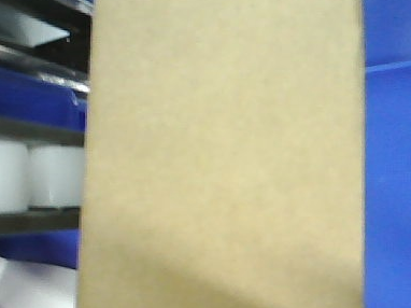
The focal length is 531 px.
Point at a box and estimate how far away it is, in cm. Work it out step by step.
Position in the image: (222, 228)
Endpoints: (81, 250), (363, 251)
Size in the image = √((363 - 81)² + (251 - 250)²) = 282 px
Actual size ≈ 4.5 cm
Distance from the camera = focal length × actual size / size in the image = 531 × 4.5 / 282 = 8.5 cm
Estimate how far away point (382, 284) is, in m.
0.267
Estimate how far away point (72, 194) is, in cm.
20.8
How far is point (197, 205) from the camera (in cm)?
8.4
